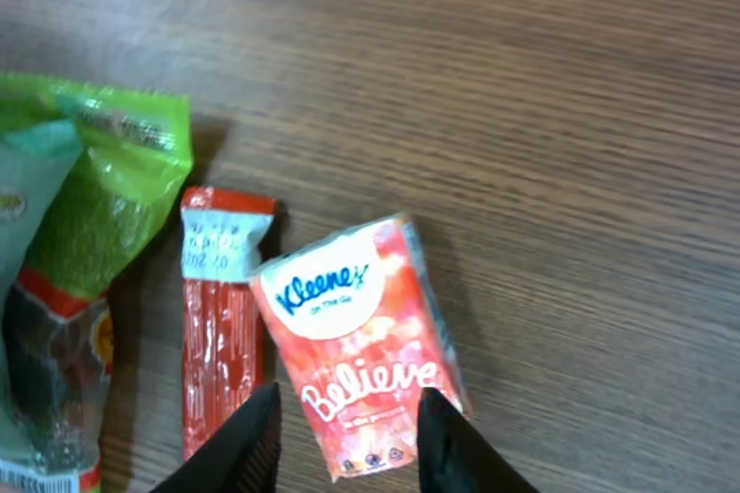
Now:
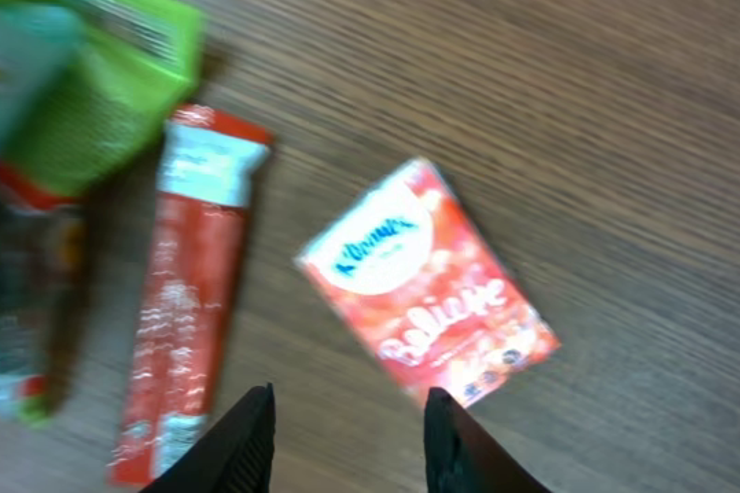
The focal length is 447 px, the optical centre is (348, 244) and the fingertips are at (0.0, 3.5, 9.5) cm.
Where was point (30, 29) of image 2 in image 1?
[36, 150]
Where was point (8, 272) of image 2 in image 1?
[50, 378]
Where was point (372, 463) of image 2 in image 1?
out of view
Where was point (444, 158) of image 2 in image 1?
[458, 196]
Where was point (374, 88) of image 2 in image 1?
[374, 138]
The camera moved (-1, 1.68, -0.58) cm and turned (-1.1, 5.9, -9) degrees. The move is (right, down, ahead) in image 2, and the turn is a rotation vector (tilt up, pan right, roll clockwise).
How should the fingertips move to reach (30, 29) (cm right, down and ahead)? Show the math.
Same point in image 1: (36, 150)
Lens distortion: small
Without the rotation = (36, 150) rotated by (1.1, -5.9, 9) degrees = (-18, 77)
Disparity in x = -18 - 30 = -48 px
Pixels from centre = -18 - 348 = -366 px
Depth = (focal length * move right - pixels from centre * move ahead) / disparity = (447 * (-1) - (-366) * (-0.58)) / (-48) = (-447 - 212.28) / (-48) = -659.28 / (-48) = 13.7 cm
Right of the camera ≈ -9.9 cm
Down from the camera ≈ -6.7 cm
Offset = (right, down, depth) - fingertips = (-9.9, -6.7, 13.7) - (0.0, 3.5, 9.5) = (-9.9, -10.2, 4.2) cm
Between the fingers? no
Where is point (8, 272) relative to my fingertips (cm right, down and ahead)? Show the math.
Same point in image 1: (50, 378)
Lens distortion: small
Without the rotation = (50, 378) rotated by (1.1, -5.9, 9) degrees = (-38, 324)
Disparity in y = 324 - 272 = 52 px
Pixels from centre = 324 - 244 = 80 px
Depth = (focal length * move down - pixels from centre * move ahead) / disparity = (447 * 1.68 - 80 * (-0.58)) / 52 = (750.96 - (-46.4)) / 52 = 797.36 / 52 = 15.3 cm
Right of the camera ≈ -11.8 cm
Down from the camera ≈ 1.0 cm
Offset = (right, down, depth) - fingertips = (-11.8, 1.0, 15.3) - (0.0, 3.5, 9.5) = (-11.8, -2.5, 5.8) cm
Between the fingers? no
